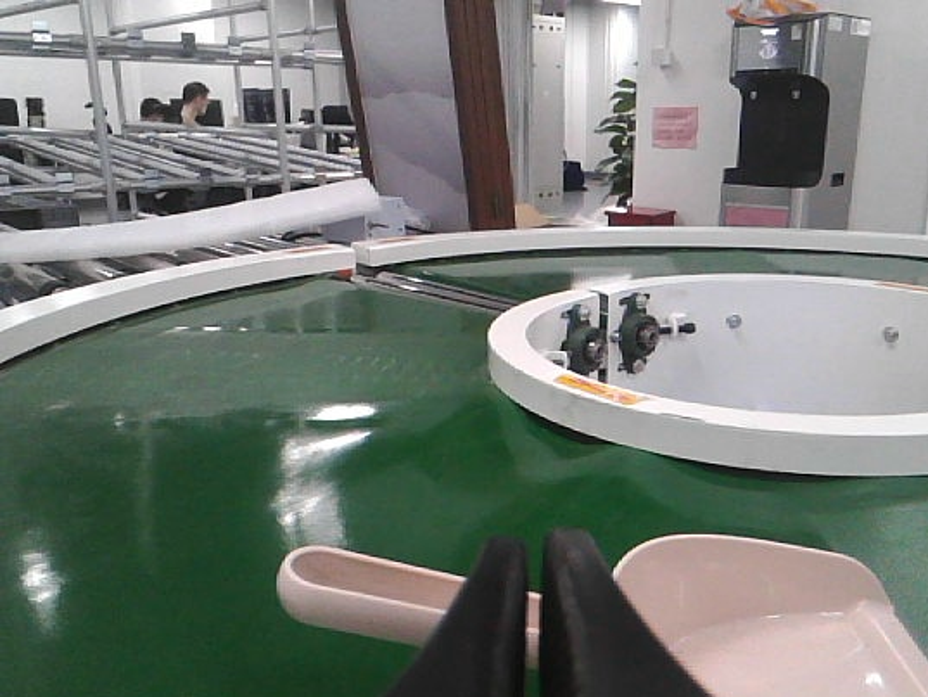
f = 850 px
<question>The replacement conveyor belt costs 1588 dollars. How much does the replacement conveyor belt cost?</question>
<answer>1588 dollars</answer>
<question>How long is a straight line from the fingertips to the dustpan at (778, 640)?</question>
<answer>33.8cm</answer>
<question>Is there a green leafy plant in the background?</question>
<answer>Yes</answer>
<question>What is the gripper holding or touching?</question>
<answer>The handle of a pink scoop or dustpan</answer>
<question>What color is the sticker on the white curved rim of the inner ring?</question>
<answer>Orange-yellow</answer>
